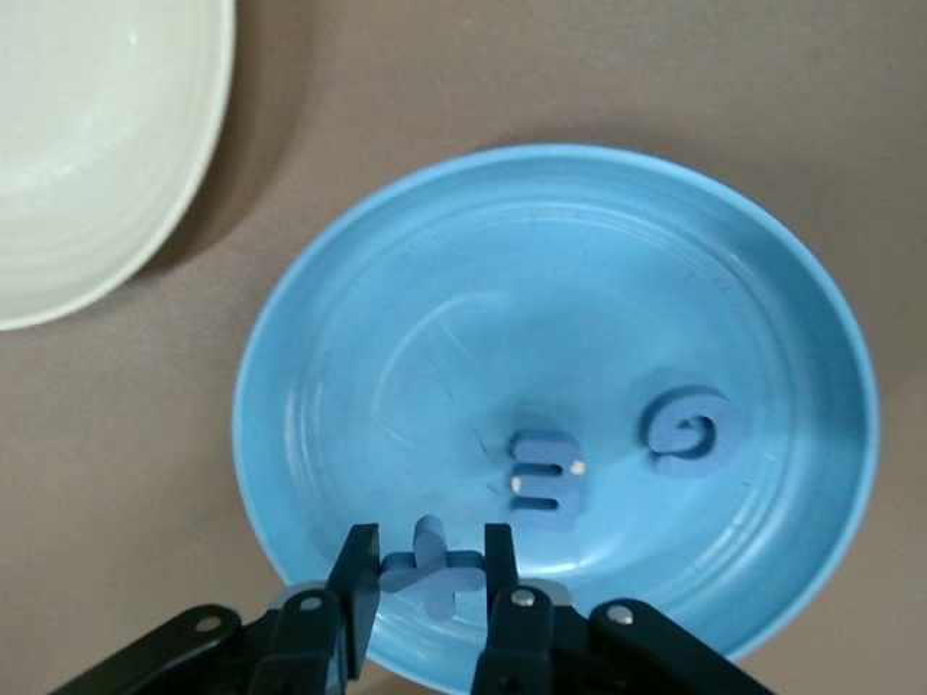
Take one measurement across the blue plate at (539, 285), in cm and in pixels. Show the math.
True size ≈ 18.6 cm
Edges: (254, 332), (876, 437)
Size in pixels = √((876 − 254)² + (437 − 332)²) = 631 px
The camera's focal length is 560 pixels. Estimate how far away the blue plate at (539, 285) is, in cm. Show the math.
Depth = focal length × true size / size in pixels = 560 × 18.6 / 631 = 16.5 cm
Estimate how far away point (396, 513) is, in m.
0.208
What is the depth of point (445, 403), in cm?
19.4
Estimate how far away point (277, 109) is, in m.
0.171
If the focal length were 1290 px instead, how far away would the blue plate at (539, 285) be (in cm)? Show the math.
Depth = focal length × true size / size in pixels = 1290 × 18.6 / 631 = 38.0 cm
